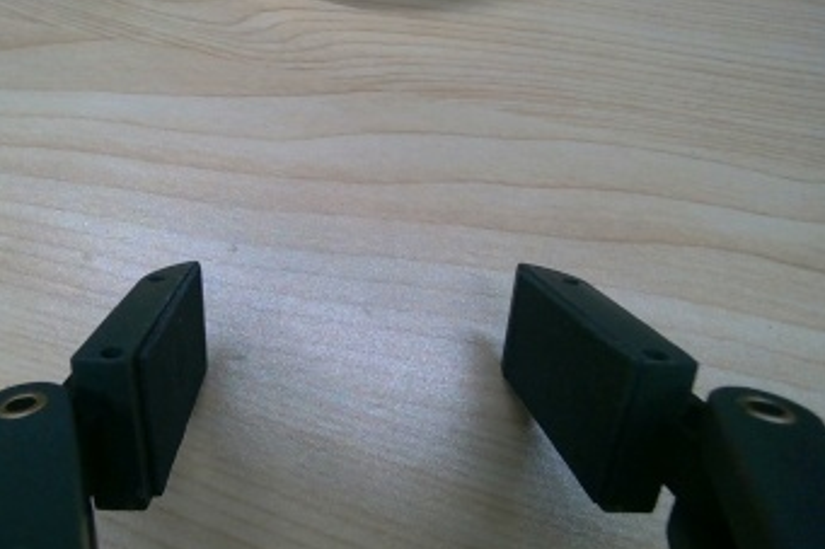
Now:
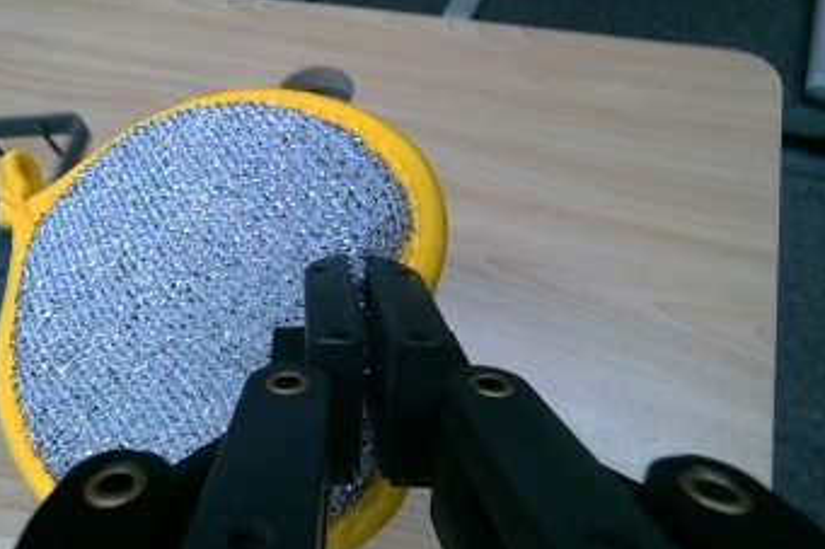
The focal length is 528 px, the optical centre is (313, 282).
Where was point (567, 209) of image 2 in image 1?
out of view
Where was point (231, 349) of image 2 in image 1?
out of view
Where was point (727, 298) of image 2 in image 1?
out of view
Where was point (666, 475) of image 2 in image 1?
on the gripper
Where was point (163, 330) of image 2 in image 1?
out of view
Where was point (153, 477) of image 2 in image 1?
on the gripper
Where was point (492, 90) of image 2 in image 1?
out of view
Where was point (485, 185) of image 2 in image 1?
out of view
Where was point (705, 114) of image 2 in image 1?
out of view
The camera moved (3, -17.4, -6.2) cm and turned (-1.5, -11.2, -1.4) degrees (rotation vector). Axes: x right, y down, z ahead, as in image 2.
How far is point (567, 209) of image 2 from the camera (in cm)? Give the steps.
Same point in image 1: out of view, so can't triangulate
Depth by eye ≈ 26.4 cm
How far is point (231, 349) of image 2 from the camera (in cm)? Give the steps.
Same point in image 1: out of view, so can't triangulate
Depth by eye ≈ 12.1 cm
